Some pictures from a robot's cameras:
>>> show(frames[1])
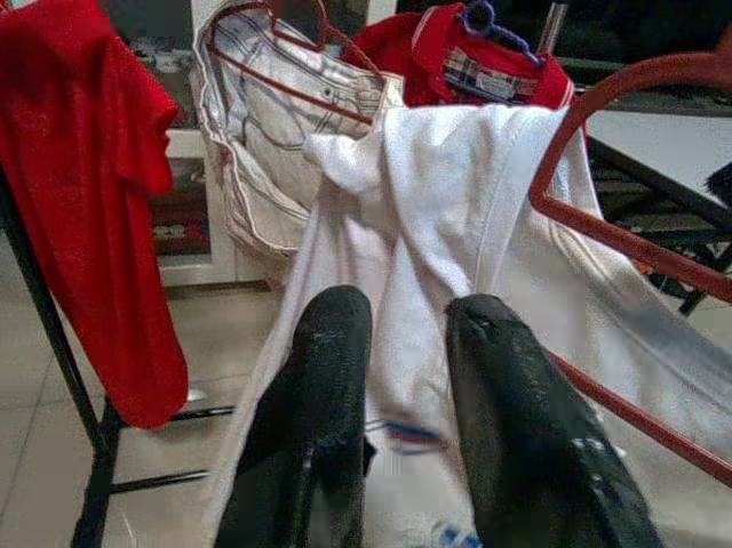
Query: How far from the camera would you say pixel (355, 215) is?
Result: Roughly 259mm.
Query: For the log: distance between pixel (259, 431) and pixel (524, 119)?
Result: Roughly 177mm.
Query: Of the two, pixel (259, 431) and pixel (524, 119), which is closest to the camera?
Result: Pixel (259, 431).
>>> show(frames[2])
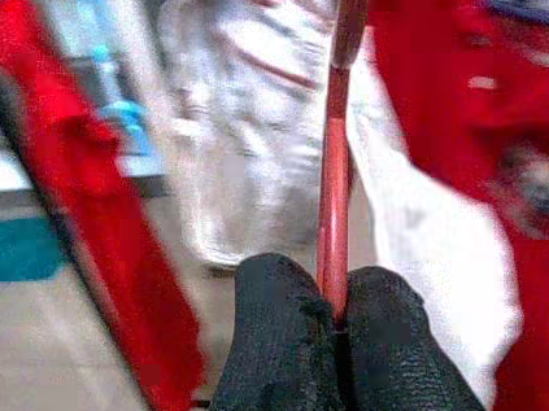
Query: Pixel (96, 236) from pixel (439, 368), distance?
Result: Roughly 591mm.
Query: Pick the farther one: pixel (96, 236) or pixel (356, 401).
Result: Pixel (96, 236).
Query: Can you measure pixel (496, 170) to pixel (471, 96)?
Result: Roughly 77mm.
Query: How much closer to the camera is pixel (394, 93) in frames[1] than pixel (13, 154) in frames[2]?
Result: 179mm.
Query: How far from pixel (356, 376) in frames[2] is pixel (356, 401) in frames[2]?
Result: Roughly 3mm.
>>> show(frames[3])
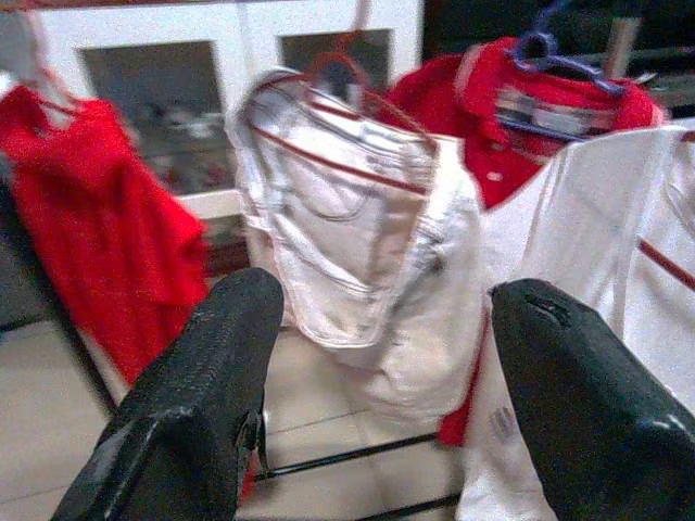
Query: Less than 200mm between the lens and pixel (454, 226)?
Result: No.
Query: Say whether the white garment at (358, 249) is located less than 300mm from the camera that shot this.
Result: No.
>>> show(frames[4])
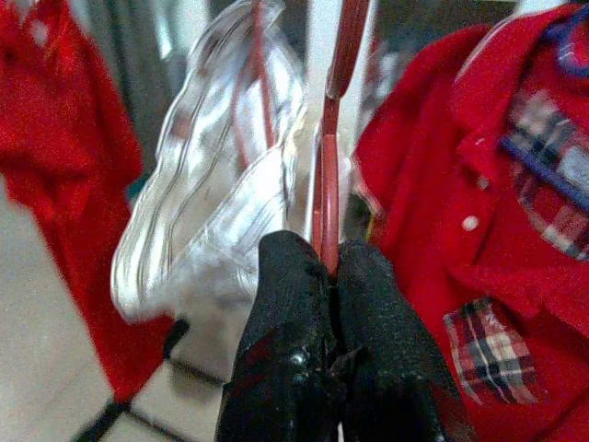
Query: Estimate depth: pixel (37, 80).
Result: Roughly 357mm.
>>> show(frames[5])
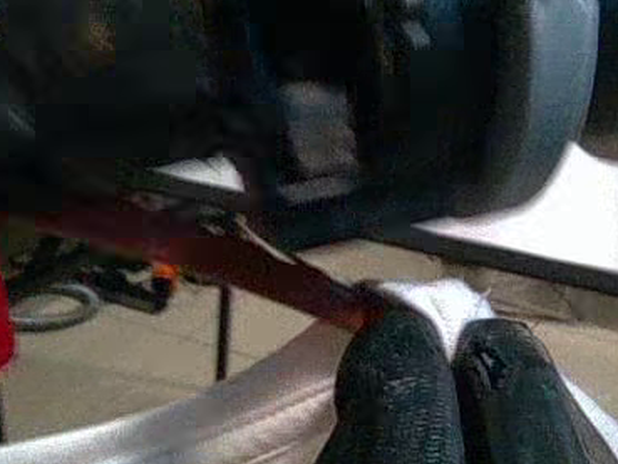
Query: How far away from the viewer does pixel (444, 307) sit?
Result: Roughly 100mm.
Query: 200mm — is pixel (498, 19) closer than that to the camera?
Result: Yes.
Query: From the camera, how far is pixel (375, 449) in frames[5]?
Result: Roughly 61mm.
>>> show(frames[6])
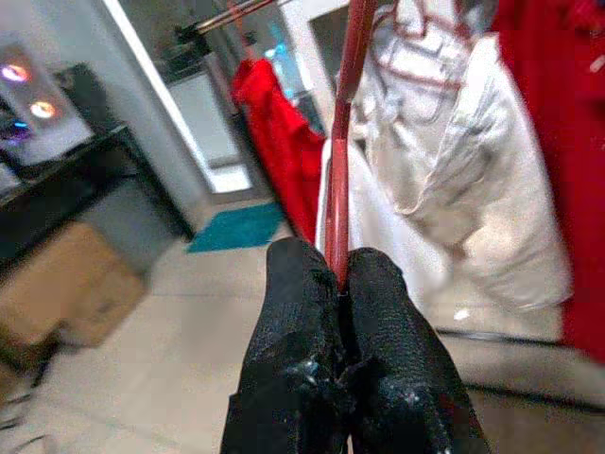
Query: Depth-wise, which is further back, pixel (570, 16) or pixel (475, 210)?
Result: Pixel (475, 210).
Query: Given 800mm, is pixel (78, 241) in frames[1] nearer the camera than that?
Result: Yes.
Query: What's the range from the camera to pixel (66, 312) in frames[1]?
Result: Roughly 686mm.
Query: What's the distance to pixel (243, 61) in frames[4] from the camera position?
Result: Roughly 331mm.
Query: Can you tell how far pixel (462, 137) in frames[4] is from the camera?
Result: Roughly 317mm.
